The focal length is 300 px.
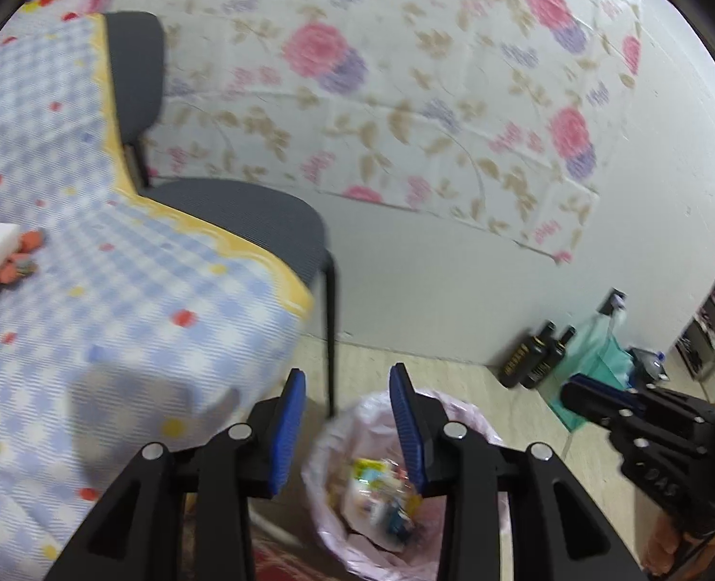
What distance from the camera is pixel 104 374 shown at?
0.126 m

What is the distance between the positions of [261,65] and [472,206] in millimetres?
487

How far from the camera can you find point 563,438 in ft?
2.178

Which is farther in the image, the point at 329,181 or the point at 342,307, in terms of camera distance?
the point at 342,307

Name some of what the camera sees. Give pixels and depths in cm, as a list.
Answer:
- pink-lined bin [398,533]: 35.3 cm
- grey chair [252,222]: 28.9 cm

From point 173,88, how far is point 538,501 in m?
0.715

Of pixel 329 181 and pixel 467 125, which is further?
pixel 329 181

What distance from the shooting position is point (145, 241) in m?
0.242

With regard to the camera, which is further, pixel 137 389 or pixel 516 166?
pixel 516 166

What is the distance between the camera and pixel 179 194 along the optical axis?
333 millimetres

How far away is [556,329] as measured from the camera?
73.1cm

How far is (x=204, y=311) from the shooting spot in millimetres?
188

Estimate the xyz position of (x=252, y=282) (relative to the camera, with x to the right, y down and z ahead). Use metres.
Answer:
(-0.082, -0.007, 0.222)

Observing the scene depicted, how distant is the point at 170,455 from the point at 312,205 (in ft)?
1.825

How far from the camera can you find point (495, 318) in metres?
0.718

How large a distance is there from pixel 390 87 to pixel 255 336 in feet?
1.518

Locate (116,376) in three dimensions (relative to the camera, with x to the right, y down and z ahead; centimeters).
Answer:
(-14.6, 5.0, 12.9)

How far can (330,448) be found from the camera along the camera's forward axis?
318mm
